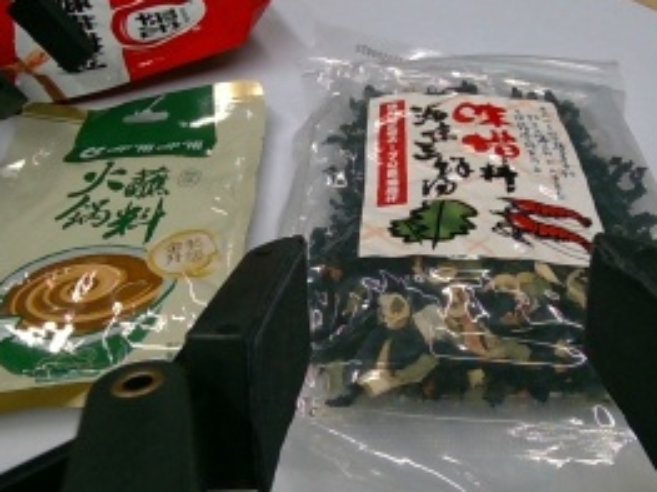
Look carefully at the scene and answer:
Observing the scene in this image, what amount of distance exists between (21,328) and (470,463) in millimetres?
169

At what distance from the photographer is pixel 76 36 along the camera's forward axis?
30.2cm

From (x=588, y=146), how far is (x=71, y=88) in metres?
0.29

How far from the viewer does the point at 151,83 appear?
0.34 m

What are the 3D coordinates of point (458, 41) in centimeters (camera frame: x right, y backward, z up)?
(9.0, -36.2, 14.1)

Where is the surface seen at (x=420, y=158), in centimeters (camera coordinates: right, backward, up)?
(4.3, -24.7, 4.0)

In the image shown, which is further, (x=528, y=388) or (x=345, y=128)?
(x=345, y=128)

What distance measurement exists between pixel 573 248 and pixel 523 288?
0.03m

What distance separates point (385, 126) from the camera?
10.55 inches

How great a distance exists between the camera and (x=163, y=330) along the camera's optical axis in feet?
0.69

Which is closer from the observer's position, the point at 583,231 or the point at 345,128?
the point at 583,231

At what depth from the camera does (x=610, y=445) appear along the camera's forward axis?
16.3 centimetres

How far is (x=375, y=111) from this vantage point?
0.913 ft

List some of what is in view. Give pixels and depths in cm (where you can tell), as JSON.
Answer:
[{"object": "green pouch", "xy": [88, 260], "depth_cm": 23.4}, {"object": "clear bag", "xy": [475, 260]}]

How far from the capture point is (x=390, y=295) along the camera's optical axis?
192 millimetres

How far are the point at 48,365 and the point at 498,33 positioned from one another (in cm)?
33.1

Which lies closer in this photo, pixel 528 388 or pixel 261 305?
pixel 261 305

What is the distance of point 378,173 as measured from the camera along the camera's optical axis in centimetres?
24.6
